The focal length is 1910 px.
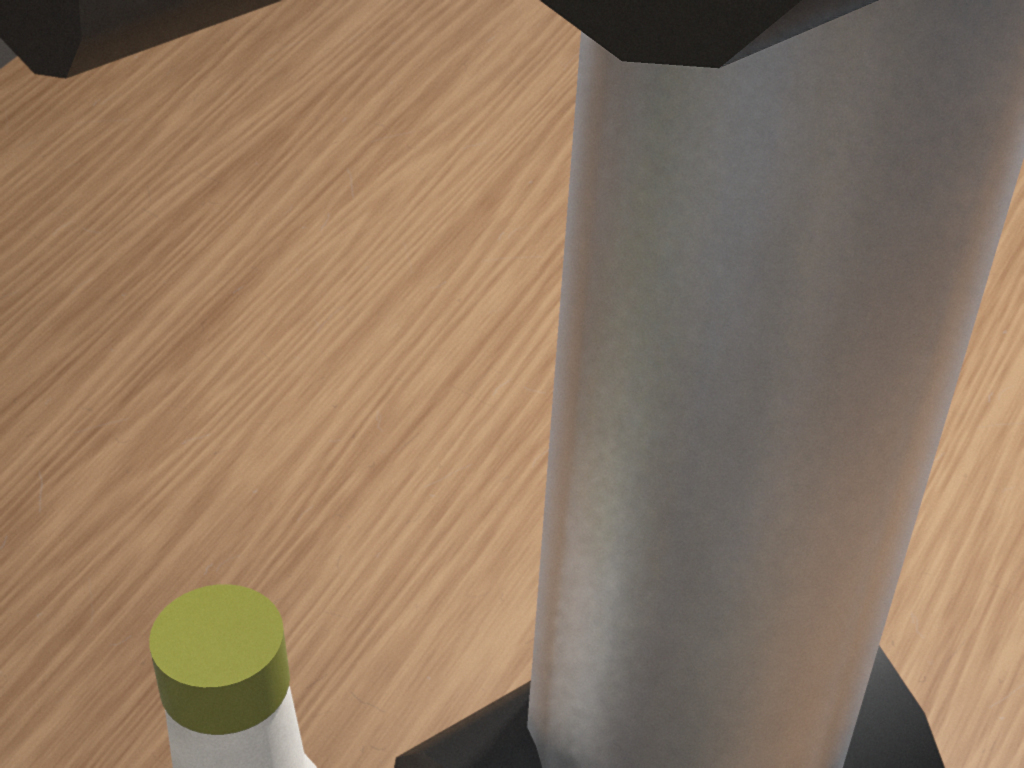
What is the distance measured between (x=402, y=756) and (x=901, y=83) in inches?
10.79

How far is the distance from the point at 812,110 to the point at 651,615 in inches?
5.41

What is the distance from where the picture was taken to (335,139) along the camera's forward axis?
3.179ft

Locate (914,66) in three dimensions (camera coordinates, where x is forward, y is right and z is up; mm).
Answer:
(291, 61, 48)

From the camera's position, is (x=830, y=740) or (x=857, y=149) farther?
(x=830, y=740)

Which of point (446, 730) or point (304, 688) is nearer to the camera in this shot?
point (446, 730)

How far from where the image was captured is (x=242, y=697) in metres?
0.424

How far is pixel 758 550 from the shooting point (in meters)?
0.375

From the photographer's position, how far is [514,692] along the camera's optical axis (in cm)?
52.3

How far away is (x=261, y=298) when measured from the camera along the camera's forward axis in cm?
87.7

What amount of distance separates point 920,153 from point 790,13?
6.5 centimetres

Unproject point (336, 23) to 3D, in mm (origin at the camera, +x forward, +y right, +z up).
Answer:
(1050, -96, 198)

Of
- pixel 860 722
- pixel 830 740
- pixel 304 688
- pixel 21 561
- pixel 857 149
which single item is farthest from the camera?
pixel 21 561

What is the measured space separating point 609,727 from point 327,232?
514 mm

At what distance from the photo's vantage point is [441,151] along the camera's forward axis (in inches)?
37.81

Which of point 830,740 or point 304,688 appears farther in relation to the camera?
point 304,688

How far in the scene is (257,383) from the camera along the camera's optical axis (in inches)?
32.85

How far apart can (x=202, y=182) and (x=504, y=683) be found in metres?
0.347

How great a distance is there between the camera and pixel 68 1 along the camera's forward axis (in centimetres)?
42.2

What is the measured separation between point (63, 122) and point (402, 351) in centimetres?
25.5

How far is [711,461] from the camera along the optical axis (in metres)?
0.359

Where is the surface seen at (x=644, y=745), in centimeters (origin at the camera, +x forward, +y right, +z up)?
(43.2, 3.0, -8.2)

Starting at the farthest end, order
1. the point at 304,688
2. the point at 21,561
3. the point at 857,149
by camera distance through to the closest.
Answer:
1. the point at 21,561
2. the point at 304,688
3. the point at 857,149
